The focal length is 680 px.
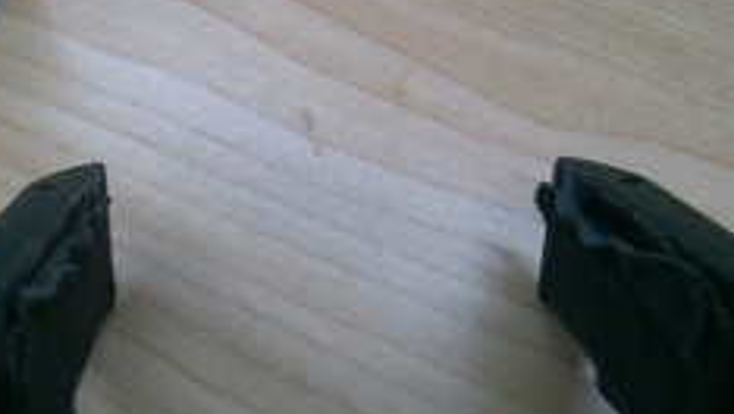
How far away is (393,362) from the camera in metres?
0.11

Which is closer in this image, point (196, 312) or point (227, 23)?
point (196, 312)

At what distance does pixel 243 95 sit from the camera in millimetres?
126

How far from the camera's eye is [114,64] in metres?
0.13

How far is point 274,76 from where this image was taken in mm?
129

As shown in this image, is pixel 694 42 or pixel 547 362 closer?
pixel 547 362

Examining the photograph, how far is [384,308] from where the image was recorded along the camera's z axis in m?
0.11

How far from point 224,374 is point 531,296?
0.05m

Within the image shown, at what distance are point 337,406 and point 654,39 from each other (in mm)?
94

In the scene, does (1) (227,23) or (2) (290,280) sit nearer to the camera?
(2) (290,280)

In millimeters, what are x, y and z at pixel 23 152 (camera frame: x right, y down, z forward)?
(-63, -10, 118)

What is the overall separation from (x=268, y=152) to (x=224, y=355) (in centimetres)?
3.7

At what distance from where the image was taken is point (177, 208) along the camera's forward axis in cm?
11.6

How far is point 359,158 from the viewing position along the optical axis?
0.403 feet

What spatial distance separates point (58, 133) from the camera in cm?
11.9

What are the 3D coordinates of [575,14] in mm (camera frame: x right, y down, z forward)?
(41, -39, 142)

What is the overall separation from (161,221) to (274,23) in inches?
1.86

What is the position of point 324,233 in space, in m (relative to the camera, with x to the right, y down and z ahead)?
(-0.007, 0.004, 0.116)

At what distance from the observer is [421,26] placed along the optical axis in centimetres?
13.7

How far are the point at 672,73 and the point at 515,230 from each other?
0.156 feet
